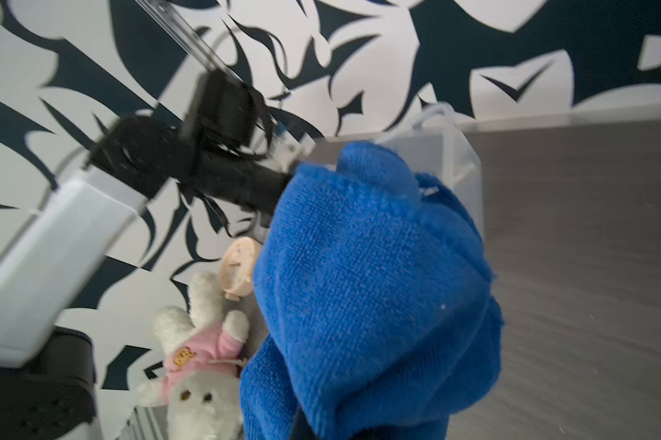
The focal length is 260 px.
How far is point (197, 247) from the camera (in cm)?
68.3
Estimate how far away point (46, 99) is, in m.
0.466
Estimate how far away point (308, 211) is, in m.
0.078
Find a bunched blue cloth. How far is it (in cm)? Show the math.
Position in the image: (377, 294)
Opposite edges: (364, 429), (397, 154)
Span in pixels = sqrt((397 - 364)**2 + (429 - 154)**2) = 277 px
Actual span ~ 7.7 cm
Depth = focal length * actual span / span in pixels = 260 * 7.7 / 277 = 7.2 cm
